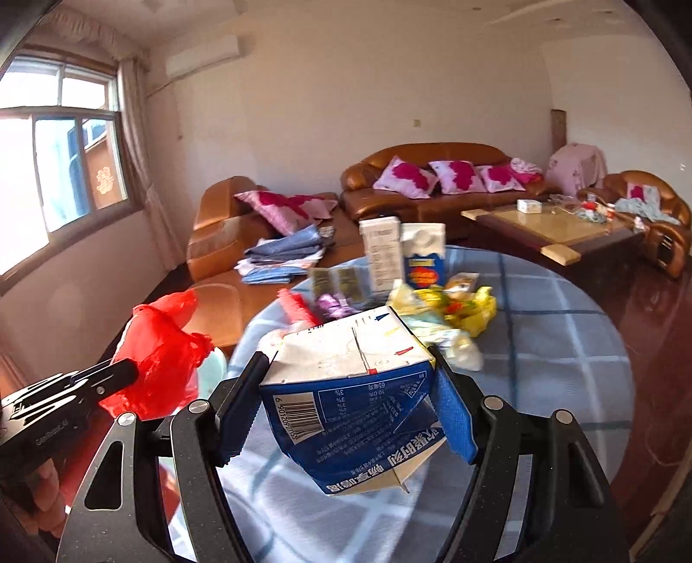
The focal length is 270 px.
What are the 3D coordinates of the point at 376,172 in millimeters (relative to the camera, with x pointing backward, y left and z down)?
(-2350, -317, -1048)

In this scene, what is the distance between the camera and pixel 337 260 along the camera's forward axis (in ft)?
3.770

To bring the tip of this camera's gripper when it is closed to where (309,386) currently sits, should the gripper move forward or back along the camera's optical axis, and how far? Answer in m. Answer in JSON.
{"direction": "back", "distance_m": 0.035}

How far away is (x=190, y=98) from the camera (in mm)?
1961

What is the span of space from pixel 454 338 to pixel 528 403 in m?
0.119

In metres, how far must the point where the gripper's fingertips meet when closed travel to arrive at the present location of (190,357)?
0.138

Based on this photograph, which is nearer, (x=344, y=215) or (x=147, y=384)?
(x=147, y=384)

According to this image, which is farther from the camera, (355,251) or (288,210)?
(288,210)

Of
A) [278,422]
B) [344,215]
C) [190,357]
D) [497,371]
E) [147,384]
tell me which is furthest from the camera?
[344,215]

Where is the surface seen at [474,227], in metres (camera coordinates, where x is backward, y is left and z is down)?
(-1.392, -0.766, -0.328)

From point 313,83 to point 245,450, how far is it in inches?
117.28

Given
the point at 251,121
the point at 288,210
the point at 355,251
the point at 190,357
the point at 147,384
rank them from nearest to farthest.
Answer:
the point at 147,384 < the point at 190,357 < the point at 355,251 < the point at 288,210 < the point at 251,121

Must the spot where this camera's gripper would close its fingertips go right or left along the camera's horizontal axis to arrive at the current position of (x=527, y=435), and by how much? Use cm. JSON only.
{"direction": "right", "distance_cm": 5.5}

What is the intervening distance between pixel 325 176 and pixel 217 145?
3.963 ft

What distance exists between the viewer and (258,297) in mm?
1025

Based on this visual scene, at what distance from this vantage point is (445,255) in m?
0.533

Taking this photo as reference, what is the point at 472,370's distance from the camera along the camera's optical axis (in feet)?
0.900

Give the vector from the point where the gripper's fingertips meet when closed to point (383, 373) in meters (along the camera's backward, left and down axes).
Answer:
(0.034, -0.014, -0.003)

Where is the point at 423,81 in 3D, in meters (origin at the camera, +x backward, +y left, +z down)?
(-2.276, -0.918, -2.285)

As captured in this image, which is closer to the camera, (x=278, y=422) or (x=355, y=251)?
(x=278, y=422)

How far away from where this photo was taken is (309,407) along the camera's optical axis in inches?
3.76

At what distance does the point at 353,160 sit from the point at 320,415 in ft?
9.380

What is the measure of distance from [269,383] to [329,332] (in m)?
0.047

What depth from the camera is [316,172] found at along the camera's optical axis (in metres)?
2.607

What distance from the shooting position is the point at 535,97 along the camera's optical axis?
2.376 meters

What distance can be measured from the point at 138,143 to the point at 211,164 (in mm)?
863

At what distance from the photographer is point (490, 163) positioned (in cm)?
235.6
